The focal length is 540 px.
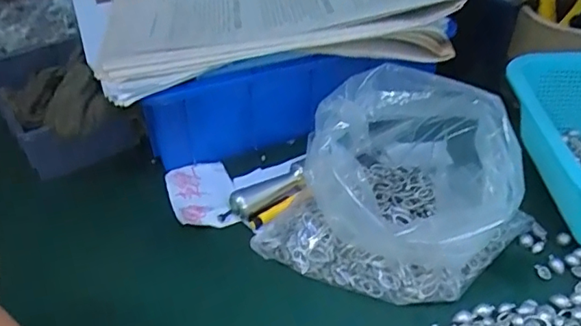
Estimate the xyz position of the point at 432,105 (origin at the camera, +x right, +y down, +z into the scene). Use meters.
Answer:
(0.105, -0.042, 0.395)

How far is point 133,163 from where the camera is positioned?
1.526 feet

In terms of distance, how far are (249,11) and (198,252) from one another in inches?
7.80

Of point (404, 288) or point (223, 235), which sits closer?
point (404, 288)

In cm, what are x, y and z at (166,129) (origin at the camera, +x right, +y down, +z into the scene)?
(-10.0, -2.7, 43.2)

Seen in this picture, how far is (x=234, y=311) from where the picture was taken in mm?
369

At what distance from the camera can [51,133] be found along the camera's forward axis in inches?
16.64

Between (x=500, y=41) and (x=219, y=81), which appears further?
(x=500, y=41)

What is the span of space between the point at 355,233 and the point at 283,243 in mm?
52

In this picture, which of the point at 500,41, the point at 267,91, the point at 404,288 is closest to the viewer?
the point at 404,288

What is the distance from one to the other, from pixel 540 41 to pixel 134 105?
360 mm

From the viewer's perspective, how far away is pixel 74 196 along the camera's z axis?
467 millimetres

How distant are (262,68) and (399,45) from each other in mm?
109

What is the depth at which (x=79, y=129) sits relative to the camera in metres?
0.41

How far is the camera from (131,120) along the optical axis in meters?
0.42

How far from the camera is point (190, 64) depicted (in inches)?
16.32

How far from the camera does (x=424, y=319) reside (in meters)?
0.34

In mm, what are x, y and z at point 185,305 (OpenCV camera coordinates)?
(-74, 101, 377)

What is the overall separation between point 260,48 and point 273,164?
0.348 ft

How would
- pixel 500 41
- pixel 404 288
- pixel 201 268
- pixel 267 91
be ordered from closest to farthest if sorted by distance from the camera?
pixel 404 288 → pixel 201 268 → pixel 267 91 → pixel 500 41

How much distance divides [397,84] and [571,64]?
0.582 feet

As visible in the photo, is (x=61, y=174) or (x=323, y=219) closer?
(x=323, y=219)

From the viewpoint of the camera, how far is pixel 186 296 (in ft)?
1.25
